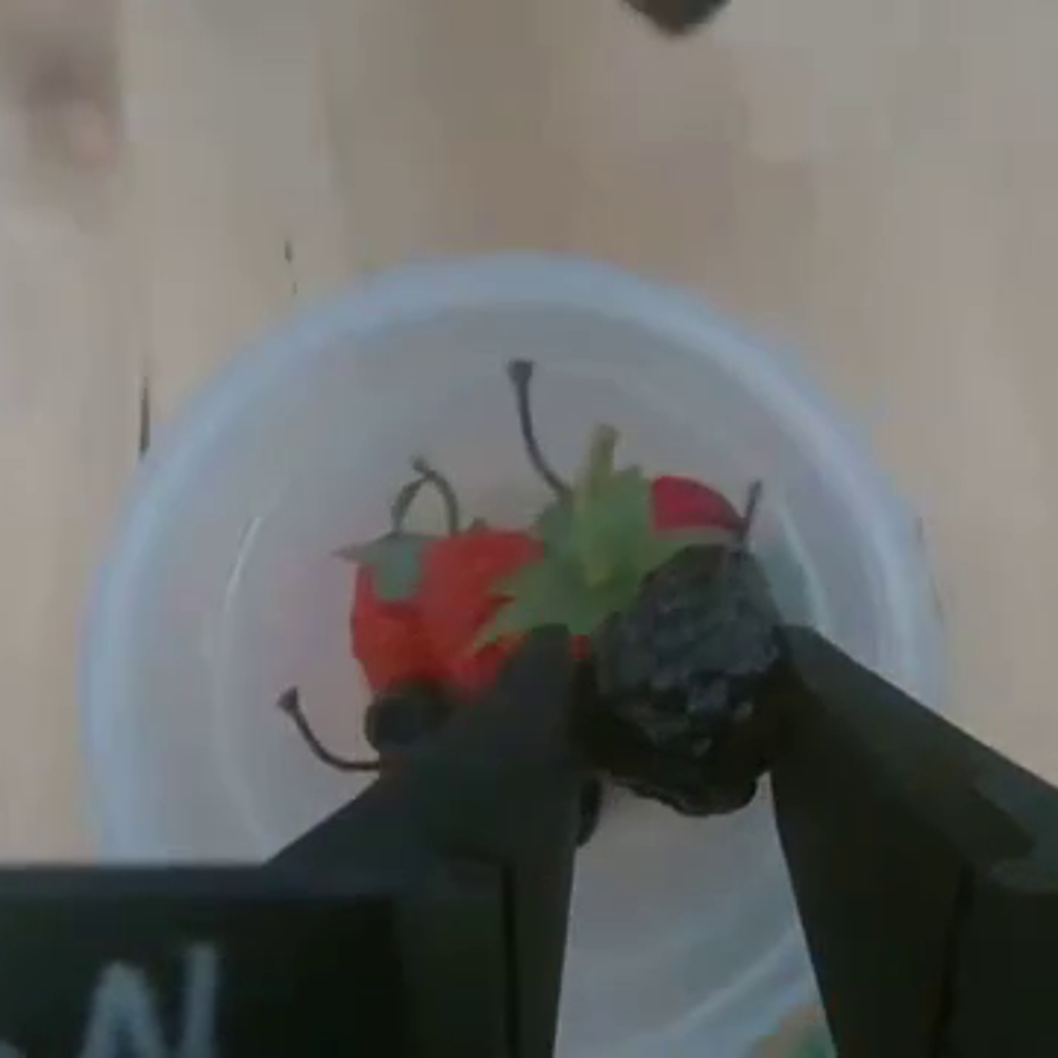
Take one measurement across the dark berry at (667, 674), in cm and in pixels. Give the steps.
Physical size ≈ 1.6 cm
Edges: (592, 669), (768, 683)
Apparent size = sqrt((768 - 592)^2 + (683 - 669)^2) = 177 px
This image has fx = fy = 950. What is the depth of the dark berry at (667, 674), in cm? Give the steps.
Distance = focal length * physical size / apparent size = 950 * 1.6 / 177 = 8.6 cm
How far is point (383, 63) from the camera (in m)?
0.217
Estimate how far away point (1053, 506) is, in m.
0.201
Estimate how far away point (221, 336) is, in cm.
21.0
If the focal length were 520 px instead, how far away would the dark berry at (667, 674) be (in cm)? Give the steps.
Distance = focal length * physical size / apparent size = 520 * 1.6 / 177 = 4.7 cm
